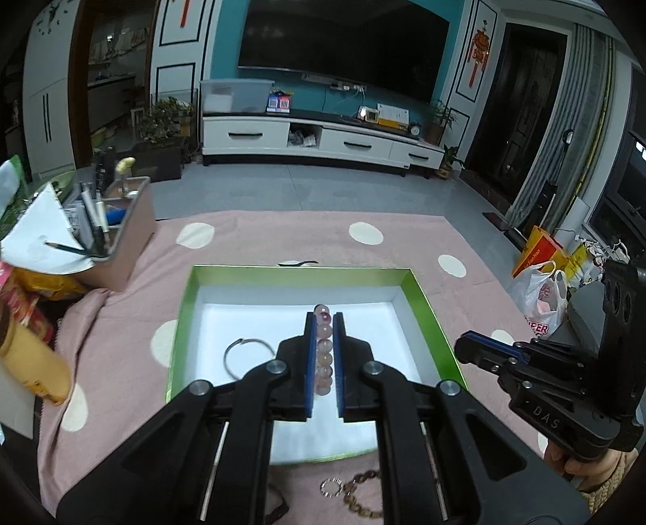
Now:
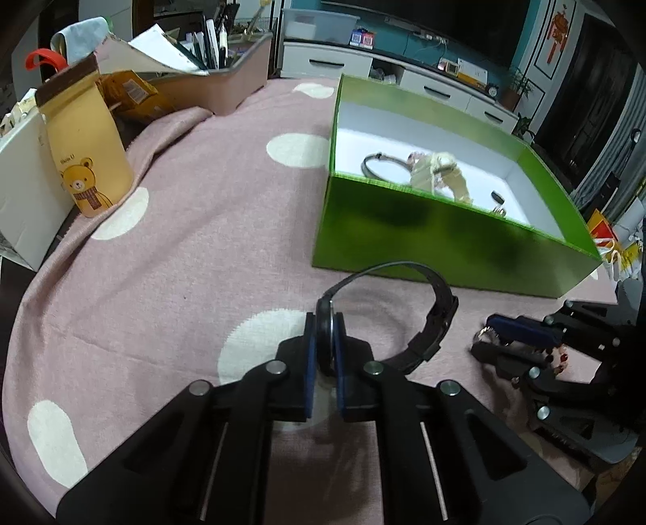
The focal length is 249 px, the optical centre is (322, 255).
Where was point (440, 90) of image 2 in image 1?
[361, 142]
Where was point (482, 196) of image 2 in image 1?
hidden
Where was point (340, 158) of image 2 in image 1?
[205, 352]
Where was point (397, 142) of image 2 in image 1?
[266, 308]
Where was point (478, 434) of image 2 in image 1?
on the gripper
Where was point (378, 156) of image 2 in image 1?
[240, 340]
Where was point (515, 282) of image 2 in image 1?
hidden
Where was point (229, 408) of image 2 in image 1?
on the gripper
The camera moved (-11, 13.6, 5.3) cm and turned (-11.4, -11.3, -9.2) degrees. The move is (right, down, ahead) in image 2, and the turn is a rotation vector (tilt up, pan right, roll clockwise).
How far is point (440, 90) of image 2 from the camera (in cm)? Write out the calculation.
Same point in image 1: (361, 142)
Lens distortion: too large to triangulate
Depth ~ 139.1 cm
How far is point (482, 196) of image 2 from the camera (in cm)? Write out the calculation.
Same point in image 1: hidden, so can't triangulate
Depth ~ 24.7 cm
